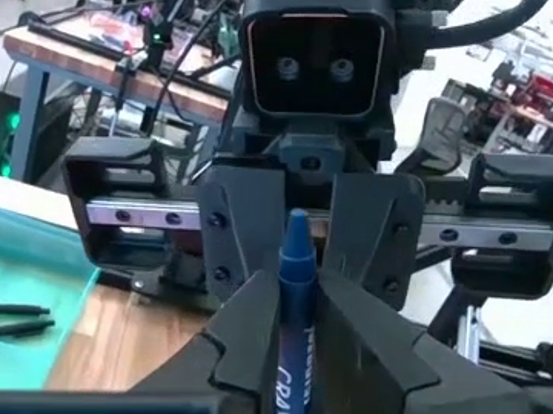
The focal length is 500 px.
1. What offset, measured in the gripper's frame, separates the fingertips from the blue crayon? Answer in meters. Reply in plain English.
Go 0.00 m to the left, 0.01 m up and 0.00 m forward.
